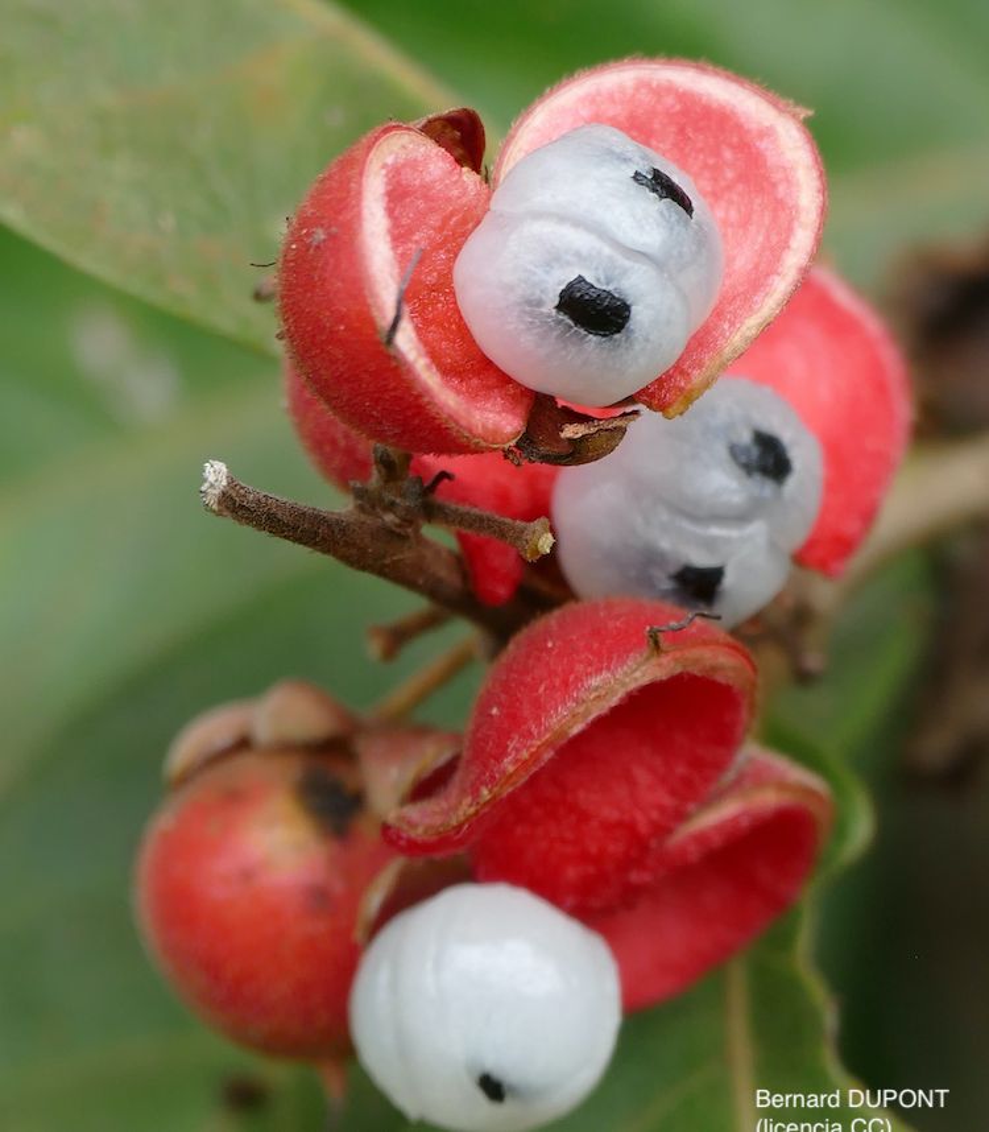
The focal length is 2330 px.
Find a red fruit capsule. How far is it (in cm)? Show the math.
Position in the image: (442, 195)
Opposite edges: (288, 334), (814, 148)
Apparent size = √((814 - 288)² + (334 - 148)²) = 558 px
Actual size ≈ 2.1 cm
Depth = focal length × actual size / apparent size = 2330 × 2.1 / 558 = 8.8 cm
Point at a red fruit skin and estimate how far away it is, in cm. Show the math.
Position in the image: (628, 790)
Opposite edges: (489, 680), (778, 913)
Apparent size = √((778 - 489)² + (913 - 680)²) = 371 px
Actual size ≈ 1.6 cm
Depth = focal length × actual size / apparent size = 2330 × 1.6 / 371 = 10.0 cm
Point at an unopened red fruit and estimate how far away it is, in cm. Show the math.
Position in the image: (261, 895)
Opposite edges: (261, 752), (264, 1050)
Apparent size = √((264 - 261)² + (1050 - 752)²) = 298 px
Actual size ≈ 1.3 cm
Depth = focal length × actual size / apparent size = 2330 × 1.3 / 298 = 10.2 cm
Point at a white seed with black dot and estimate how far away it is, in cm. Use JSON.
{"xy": [588, 267], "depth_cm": 8.4}
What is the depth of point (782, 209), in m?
0.091
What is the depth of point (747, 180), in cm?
9.3
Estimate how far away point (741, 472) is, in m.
0.095
